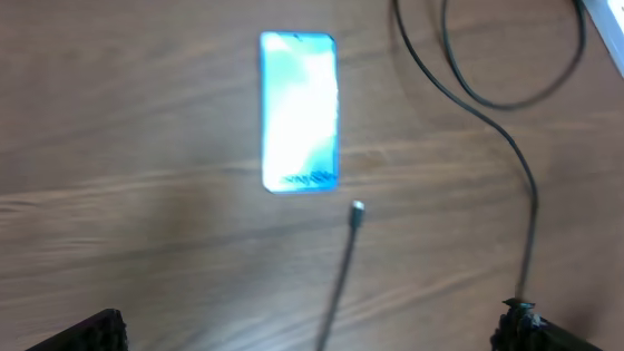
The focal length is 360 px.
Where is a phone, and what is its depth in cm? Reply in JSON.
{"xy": [299, 62], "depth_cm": 36.1}
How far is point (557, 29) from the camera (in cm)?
42.2
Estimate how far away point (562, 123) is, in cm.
43.1
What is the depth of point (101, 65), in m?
0.337
